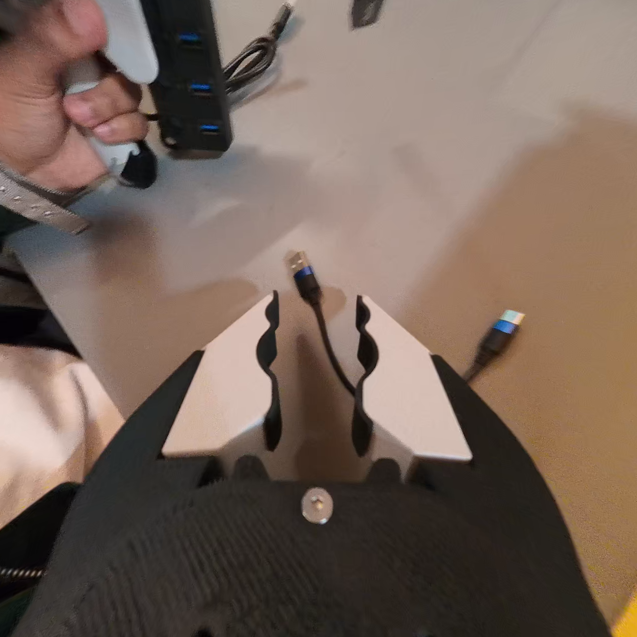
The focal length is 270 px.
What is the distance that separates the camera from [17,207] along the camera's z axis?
0.608ft

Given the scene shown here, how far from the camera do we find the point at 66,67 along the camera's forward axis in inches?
5.97

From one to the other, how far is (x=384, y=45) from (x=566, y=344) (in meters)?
0.252

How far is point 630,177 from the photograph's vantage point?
0.151 metres

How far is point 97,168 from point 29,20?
0.086 metres

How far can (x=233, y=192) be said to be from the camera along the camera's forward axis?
0.209 metres

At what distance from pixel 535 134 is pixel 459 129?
0.146ft

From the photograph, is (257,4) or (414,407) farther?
(257,4)

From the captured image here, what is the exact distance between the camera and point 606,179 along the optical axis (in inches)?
6.02

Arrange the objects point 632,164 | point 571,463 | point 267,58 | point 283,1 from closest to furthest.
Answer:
point 571,463, point 632,164, point 267,58, point 283,1

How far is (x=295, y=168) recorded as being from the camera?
20.2 centimetres

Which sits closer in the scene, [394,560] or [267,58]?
[394,560]

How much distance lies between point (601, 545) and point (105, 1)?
0.346 meters

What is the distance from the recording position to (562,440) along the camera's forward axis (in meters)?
0.129

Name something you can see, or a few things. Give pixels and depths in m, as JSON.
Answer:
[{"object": "blue-collared plug", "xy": [303, 272], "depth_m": 0.170}]

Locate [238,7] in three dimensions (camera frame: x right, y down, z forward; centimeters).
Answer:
(-7.8, -30.3, 26.2)

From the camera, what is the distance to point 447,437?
0.066 metres

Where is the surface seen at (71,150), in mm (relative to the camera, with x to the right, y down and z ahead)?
(-176, -120, 192)
